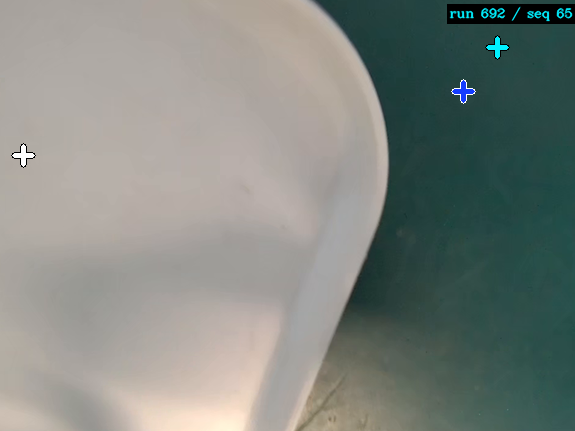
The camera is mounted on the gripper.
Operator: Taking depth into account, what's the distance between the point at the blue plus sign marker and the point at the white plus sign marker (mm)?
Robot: 115 millimetres
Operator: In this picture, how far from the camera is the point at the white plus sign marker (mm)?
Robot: 105 millimetres
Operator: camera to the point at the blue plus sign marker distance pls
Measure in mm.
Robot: 125 millimetres
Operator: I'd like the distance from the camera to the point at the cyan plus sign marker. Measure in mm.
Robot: 125 millimetres
